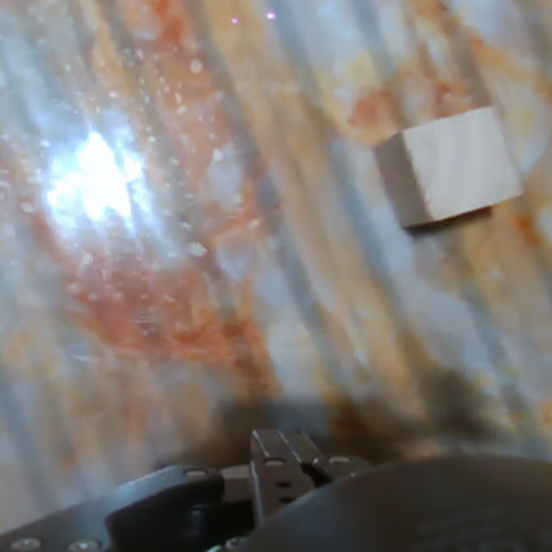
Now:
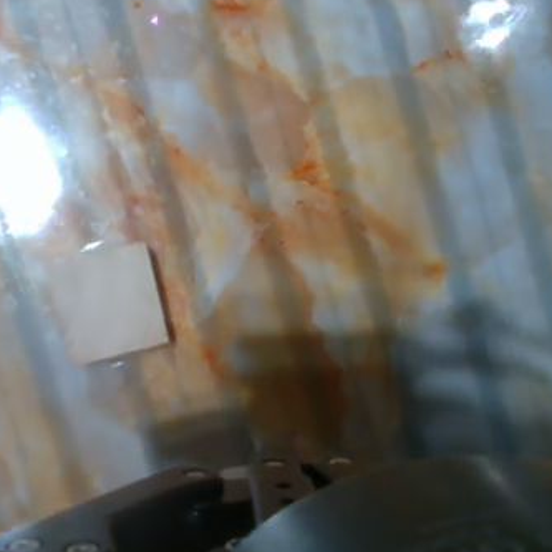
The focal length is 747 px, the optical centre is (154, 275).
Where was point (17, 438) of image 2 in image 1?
[351, 309]
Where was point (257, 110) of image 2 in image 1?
[550, 0]
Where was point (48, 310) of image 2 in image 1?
[372, 192]
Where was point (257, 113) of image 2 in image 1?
[550, 3]
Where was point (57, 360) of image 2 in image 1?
[382, 237]
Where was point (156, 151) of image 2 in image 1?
[460, 43]
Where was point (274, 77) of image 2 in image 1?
out of view
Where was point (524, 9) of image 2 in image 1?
out of view
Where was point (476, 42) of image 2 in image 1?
out of view
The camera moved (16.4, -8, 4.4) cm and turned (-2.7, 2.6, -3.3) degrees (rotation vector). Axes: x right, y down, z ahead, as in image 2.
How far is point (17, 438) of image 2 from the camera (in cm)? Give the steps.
Same point in image 1: (351, 309)
Lens distortion: small
Without the rotation = (351, 309) rotated by (2.7, -2.6, 3.3) degrees = (314, 284)
Disparity in x = 314 - 17 = 297 px
Pixels from centre = 314 - 154 = 160 px
Depth = (focal length · move right - pixels from centre · move ahead) / disparity = (747 · 16.4 - 160 · 4.4) / 297 = (12250.8 - 704) / 297 = 11546.8 / 297 = 38.9 cm
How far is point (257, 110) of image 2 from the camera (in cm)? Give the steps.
Same point in image 1: (550, 0)
Lens distortion: small
Without the rotation = (550, 0) rotated by (2.7, -2.6, 3.3) degrees = (530, -11)
Disparity in x = 530 - 257 = 273 px
Pixels from centre = 530 - 154 = 376 px
Depth = (focal length · move right - pixels from centre · move ahead) / disparity = (747 · 16.4 - 376 · 4.4) / 273 = (12250.8 - 1654.4) / 273 = 10596.4 / 273 = 38.8 cm
